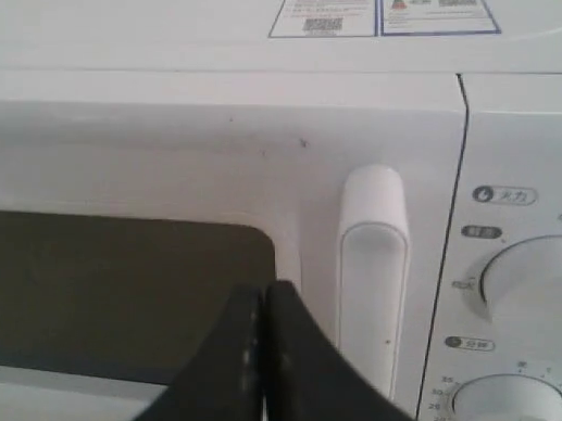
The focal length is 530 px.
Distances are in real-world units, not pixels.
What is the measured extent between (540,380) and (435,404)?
0.048 m

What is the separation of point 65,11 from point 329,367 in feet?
0.905

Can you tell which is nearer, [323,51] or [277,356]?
[277,356]

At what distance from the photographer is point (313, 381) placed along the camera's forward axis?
0.260ft

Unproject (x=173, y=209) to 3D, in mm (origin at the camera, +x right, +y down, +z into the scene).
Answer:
(-43, 0, 214)

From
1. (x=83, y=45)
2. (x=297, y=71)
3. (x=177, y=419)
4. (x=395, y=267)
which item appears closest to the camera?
(x=177, y=419)

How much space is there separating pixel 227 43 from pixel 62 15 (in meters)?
0.111

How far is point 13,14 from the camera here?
0.951 feet

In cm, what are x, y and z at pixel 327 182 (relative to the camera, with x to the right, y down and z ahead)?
(1.7, -1.0, 19.4)

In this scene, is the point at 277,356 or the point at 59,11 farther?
the point at 59,11

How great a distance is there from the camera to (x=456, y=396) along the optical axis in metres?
0.254

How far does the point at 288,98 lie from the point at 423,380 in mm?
148

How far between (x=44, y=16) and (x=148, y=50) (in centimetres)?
9.1

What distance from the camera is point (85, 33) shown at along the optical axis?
0.256 metres

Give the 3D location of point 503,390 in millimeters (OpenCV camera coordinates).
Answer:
(94, 76, 237)

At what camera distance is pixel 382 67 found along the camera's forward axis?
205 mm

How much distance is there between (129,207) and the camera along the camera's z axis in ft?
0.711

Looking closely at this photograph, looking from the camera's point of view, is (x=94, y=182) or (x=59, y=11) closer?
(x=94, y=182)

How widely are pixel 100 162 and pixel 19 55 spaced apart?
7.7 cm

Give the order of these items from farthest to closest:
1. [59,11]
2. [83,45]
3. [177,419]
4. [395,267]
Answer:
1. [59,11]
2. [83,45]
3. [395,267]
4. [177,419]

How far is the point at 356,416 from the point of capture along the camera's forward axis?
70 mm

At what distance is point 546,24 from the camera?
22.6 centimetres

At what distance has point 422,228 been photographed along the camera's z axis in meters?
0.200
